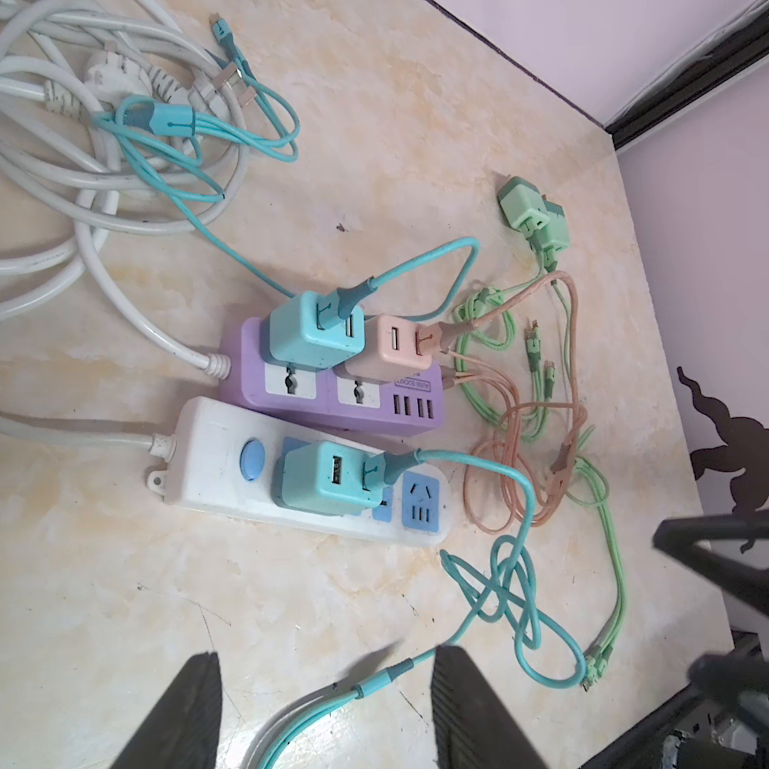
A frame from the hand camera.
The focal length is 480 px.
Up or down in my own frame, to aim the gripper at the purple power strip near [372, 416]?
To aim directly at the purple power strip near [372, 416], the end effector must shift, in its own frame, down.
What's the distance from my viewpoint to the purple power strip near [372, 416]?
It's about 30.4 centimetres away.
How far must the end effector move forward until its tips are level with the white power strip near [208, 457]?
The white power strip near [208, 457]: 14.2 centimetres.
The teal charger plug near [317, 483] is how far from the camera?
The teal charger plug near [317, 483] sits about 21.9 centimetres away.
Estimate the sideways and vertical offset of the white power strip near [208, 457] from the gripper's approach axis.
Aligning the claw with the white power strip near [208, 457] in the gripper frame takes 5.5 centimetres left and 4.0 centimetres down.
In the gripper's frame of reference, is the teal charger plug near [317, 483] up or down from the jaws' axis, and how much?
The up/down offset of the teal charger plug near [317, 483] from the tool axis, in the gripper's own frame, is 4.0 centimetres down.
